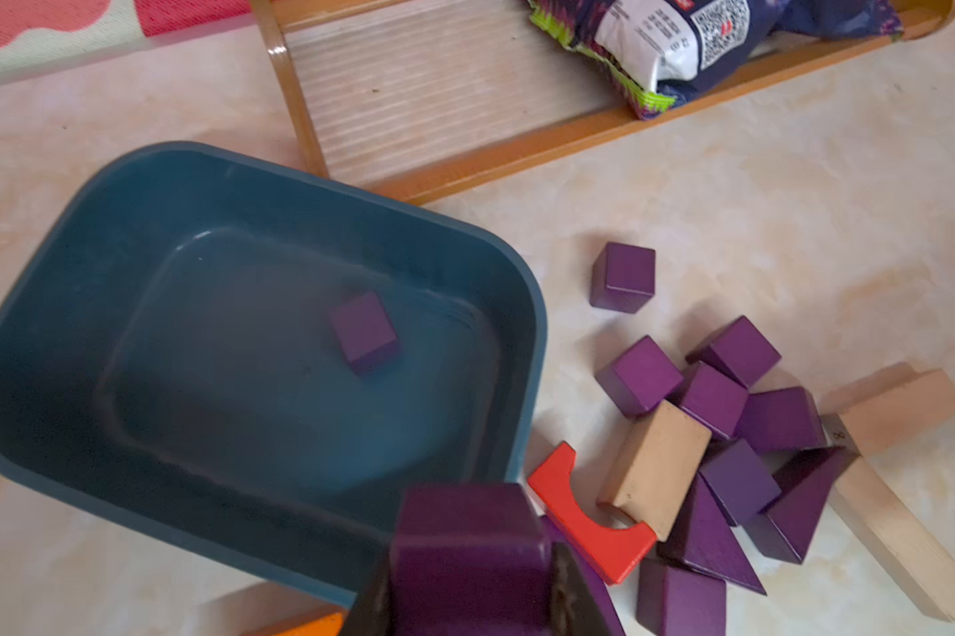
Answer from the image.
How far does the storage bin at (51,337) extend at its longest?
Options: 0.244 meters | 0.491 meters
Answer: 0.244 meters
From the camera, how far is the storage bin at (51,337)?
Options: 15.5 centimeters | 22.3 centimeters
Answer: 22.3 centimeters
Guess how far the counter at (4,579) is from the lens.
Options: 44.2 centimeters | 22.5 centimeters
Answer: 22.5 centimeters
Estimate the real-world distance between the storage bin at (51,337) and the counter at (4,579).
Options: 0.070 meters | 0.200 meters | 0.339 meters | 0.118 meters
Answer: 0.118 meters
